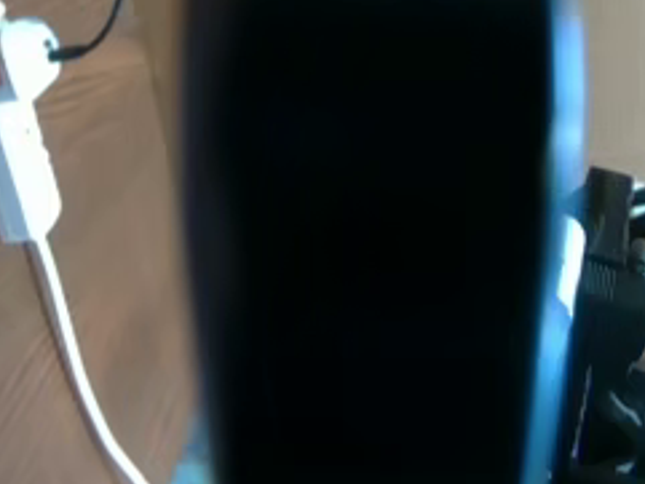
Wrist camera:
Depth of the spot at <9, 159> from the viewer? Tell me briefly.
The distance from the camera to the spot at <9, 159> is 595 mm.

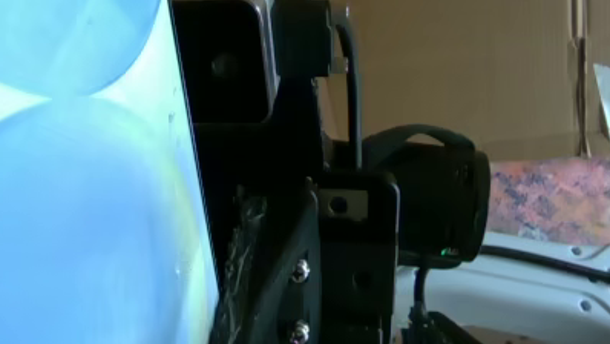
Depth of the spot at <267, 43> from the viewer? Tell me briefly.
The distance from the camera to the spot at <267, 43> is 137 mm.

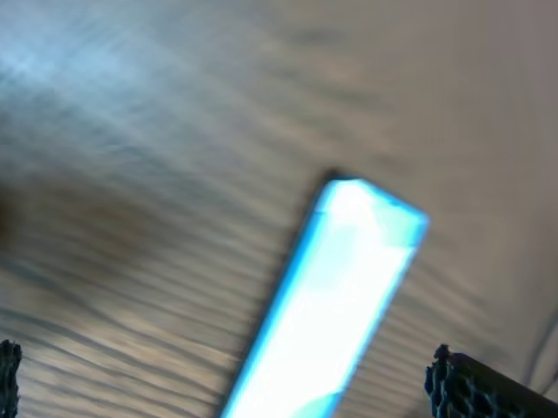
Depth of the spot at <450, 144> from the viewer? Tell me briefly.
The distance from the camera to the spot at <450, 144> is 233 mm.

